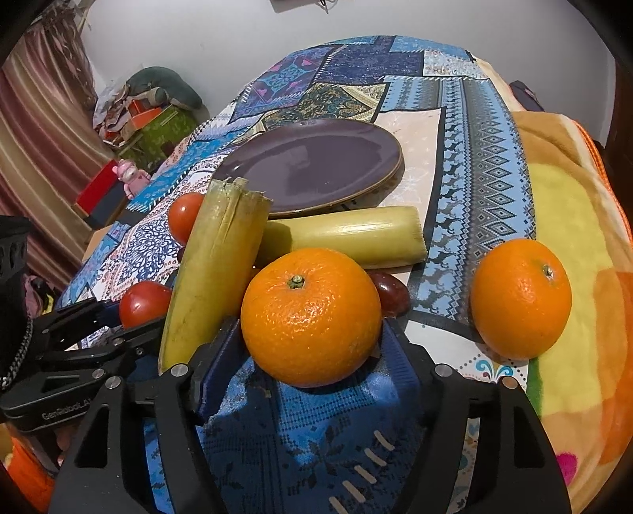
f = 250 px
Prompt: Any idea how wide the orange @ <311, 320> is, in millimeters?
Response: I'd put it at 57 millimeters.

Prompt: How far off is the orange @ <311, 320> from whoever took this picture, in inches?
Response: About 3.3 inches from the camera.

